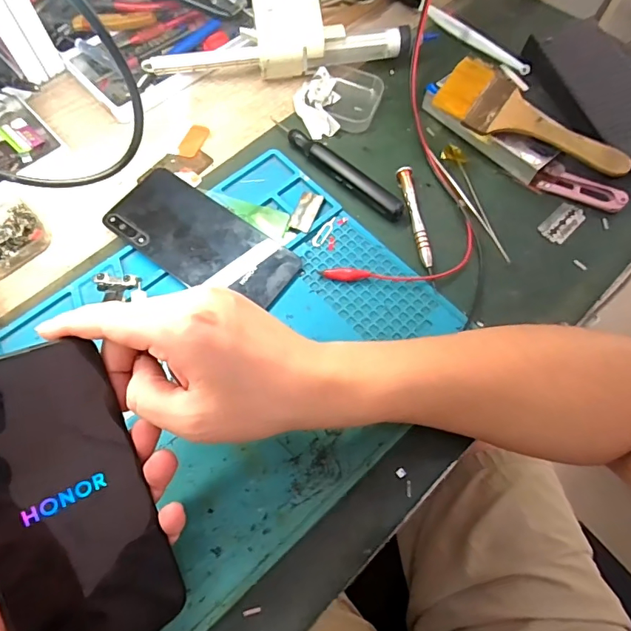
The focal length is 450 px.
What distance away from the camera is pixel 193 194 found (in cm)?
37.6

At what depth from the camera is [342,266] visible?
1.190 ft

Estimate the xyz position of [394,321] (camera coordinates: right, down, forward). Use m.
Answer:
(0.060, 0.005, 0.345)

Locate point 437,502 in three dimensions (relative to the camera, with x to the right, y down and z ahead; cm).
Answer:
(15.0, 23.2, 56.3)

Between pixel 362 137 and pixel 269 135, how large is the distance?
0.279 ft

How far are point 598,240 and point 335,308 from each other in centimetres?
22.3

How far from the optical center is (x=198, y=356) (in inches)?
8.23

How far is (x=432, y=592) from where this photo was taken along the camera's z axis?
1.715ft

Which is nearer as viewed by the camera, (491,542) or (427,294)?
(427,294)

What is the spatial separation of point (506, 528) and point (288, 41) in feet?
1.79

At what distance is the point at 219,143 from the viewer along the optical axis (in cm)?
41.5

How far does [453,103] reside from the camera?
39.3 cm

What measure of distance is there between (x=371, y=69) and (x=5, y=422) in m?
0.51

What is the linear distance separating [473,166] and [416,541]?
453mm

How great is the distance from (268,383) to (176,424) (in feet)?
0.16

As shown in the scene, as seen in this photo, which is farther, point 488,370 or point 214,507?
point 214,507

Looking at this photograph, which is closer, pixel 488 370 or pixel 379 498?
pixel 488 370

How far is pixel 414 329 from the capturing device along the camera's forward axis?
1.122 ft

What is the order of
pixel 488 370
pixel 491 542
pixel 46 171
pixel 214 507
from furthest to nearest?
pixel 491 542 → pixel 46 171 → pixel 214 507 → pixel 488 370

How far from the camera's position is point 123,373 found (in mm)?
243

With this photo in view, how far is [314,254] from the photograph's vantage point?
365 mm

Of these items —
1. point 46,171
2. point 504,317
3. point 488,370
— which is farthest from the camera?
point 46,171

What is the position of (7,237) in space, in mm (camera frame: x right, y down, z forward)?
(-241, -61, 348)
